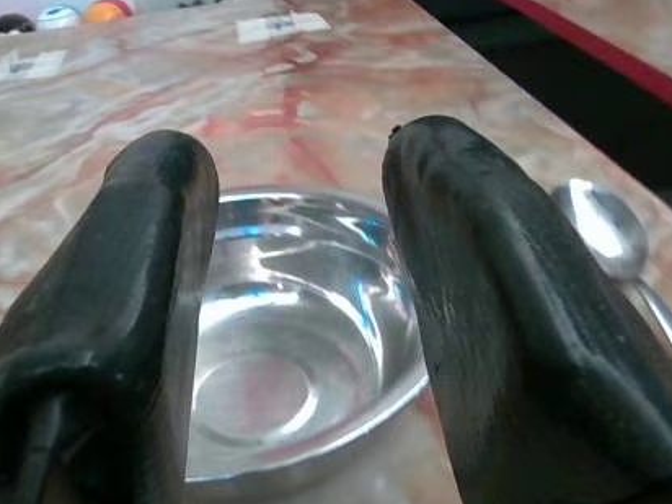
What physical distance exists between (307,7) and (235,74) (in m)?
0.263

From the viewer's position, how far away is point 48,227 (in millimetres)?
373

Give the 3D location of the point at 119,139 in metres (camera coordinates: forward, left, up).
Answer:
(0.482, 0.164, 0.085)

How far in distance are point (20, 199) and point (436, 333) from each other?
0.392m

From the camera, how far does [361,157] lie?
41.3cm

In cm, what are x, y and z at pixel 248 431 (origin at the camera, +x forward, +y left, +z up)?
(23.0, 3.1, -6.2)

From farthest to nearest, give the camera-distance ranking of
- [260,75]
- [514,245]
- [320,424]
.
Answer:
[260,75] > [320,424] > [514,245]

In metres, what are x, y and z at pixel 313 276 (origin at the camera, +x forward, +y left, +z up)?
(0.273, 0.010, -0.010)

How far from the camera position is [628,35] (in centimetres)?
54.0

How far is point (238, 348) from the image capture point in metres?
0.265

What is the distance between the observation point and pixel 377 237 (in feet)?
0.826

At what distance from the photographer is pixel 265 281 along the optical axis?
10.88 inches

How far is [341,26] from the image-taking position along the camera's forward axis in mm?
705

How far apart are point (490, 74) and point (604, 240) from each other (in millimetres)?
275

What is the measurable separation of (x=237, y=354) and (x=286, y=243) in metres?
0.049

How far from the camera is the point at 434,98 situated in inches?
19.40

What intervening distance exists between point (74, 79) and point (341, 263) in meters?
0.498

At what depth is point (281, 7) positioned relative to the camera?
2.719 ft

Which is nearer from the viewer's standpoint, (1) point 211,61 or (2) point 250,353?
(2) point 250,353

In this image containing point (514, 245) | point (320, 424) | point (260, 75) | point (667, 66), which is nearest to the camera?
point (514, 245)

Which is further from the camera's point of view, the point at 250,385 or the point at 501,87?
the point at 501,87

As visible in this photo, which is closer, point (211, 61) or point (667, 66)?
point (667, 66)

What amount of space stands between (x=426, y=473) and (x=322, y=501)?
0.034 meters
